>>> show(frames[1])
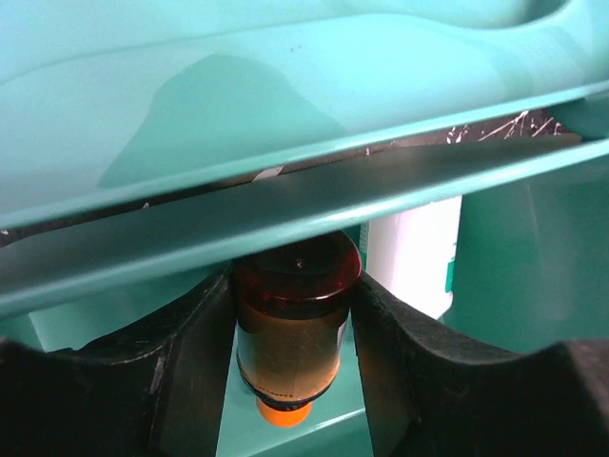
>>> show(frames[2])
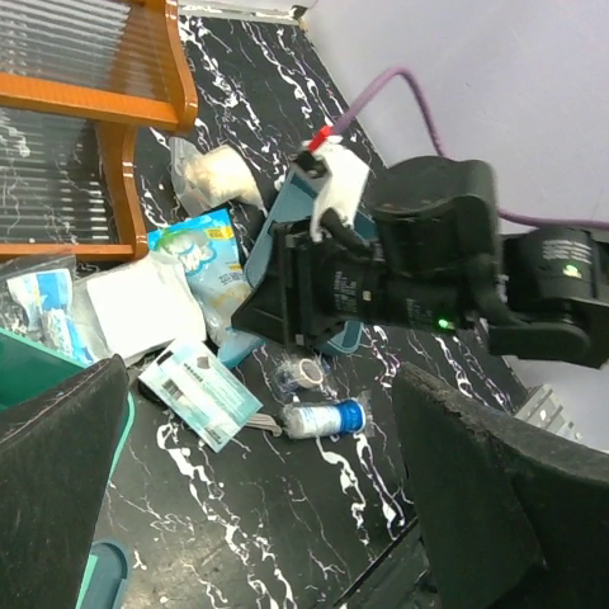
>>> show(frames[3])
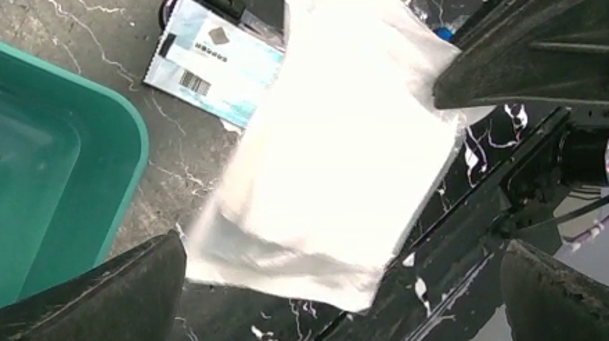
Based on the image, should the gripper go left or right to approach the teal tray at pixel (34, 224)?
left
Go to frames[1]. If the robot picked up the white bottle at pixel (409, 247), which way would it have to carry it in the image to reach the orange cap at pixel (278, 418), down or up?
down
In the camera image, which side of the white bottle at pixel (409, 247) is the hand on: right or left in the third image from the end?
left
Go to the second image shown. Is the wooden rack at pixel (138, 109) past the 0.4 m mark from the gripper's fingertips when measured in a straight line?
nope
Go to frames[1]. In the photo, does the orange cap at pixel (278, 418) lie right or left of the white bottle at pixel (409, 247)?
left
